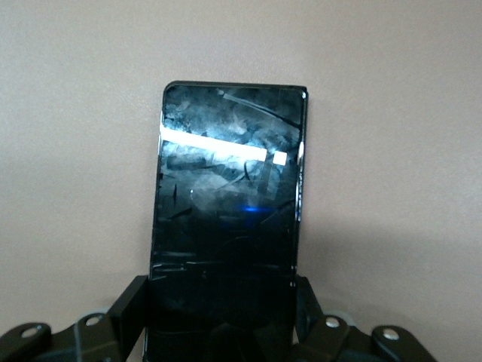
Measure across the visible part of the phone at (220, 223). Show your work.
Real span ≈ 7.0 cm
Opposite edges: (153, 219), (298, 228)
Span in the image = √((298 - 153)² + (228 - 219)²) = 145 px
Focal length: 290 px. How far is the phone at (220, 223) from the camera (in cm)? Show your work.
Depth = focal length × real span / span in the image = 290 × 7.0 / 145 = 14.0 cm
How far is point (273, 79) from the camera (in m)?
0.15
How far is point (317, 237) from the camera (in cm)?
15.0
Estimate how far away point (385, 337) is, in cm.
9.9
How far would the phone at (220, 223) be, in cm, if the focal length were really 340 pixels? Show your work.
Depth = focal length × real span / span in the image = 340 × 7.0 / 145 = 16.4 cm
